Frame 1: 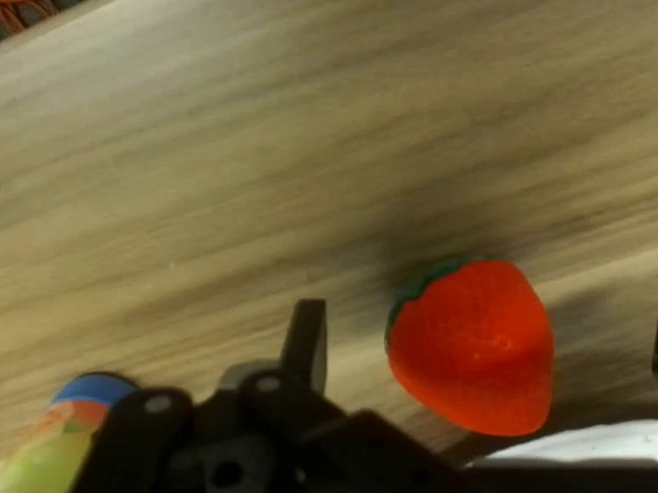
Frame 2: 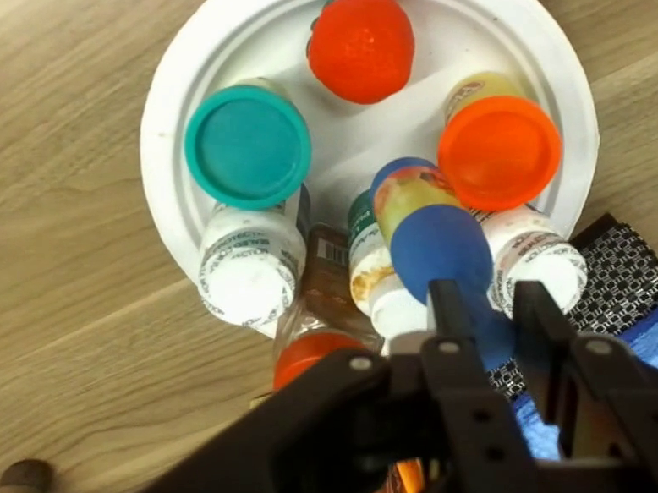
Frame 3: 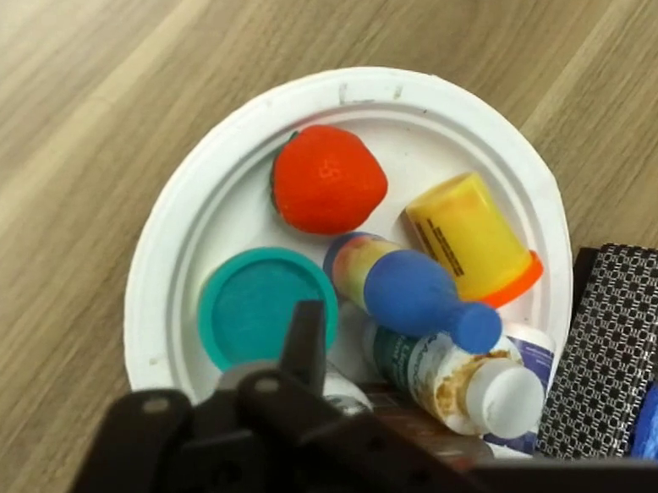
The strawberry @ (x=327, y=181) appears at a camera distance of 24.0 centimetres.
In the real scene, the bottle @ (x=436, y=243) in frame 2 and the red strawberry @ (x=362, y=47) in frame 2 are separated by 9.7 centimetres, point to point.
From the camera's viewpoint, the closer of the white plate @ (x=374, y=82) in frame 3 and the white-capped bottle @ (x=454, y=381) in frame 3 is the white-capped bottle.
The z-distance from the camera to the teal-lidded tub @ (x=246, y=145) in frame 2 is 25.3 centimetres.
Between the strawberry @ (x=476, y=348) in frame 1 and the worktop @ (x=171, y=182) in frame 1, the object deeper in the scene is the worktop.
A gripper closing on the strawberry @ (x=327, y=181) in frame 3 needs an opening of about 4.4 centimetres.
